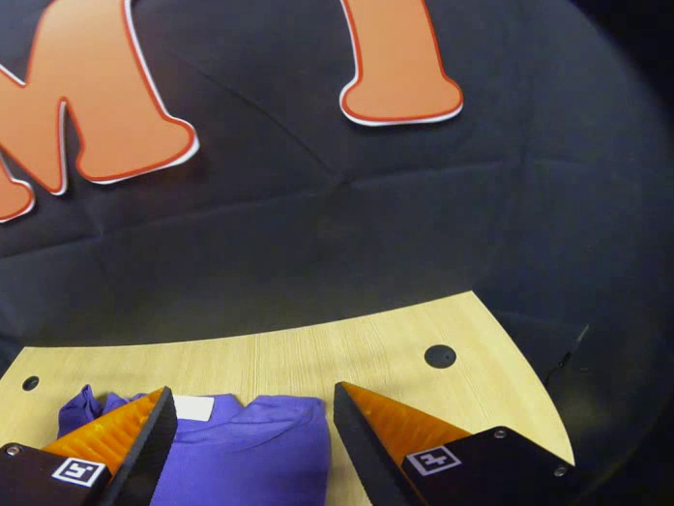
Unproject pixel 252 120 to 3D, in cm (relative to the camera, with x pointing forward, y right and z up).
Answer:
(28.8, -7.7, 15.5)

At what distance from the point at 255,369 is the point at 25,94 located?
568 millimetres

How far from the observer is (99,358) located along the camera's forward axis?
1.571 ft

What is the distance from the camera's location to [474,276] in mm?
571

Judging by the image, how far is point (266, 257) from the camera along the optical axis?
422 millimetres

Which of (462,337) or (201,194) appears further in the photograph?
(462,337)

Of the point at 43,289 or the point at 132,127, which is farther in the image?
the point at 43,289

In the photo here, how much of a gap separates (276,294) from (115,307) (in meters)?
0.277

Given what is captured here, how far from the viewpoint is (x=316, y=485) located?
10.86 inches

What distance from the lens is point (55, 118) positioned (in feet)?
0.668

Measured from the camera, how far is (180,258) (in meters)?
0.387

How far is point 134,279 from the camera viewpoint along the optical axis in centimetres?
39.1

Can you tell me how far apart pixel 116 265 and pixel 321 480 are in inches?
17.09

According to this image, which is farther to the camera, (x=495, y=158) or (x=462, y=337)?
(x=462, y=337)

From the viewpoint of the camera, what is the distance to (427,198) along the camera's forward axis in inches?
16.32

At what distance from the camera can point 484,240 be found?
50.4 centimetres

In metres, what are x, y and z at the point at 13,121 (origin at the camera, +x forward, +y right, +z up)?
(0.178, -0.347, 0.187)

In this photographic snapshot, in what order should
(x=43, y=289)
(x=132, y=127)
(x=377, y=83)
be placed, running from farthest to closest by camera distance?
(x=43, y=289) → (x=377, y=83) → (x=132, y=127)

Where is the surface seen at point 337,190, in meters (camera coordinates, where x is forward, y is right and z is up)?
(0.373, 0.004, 0.085)

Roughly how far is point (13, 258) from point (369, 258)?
0.581m

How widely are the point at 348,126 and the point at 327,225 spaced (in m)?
0.149

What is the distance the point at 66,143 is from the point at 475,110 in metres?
0.490

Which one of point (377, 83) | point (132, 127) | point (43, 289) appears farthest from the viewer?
point (43, 289)
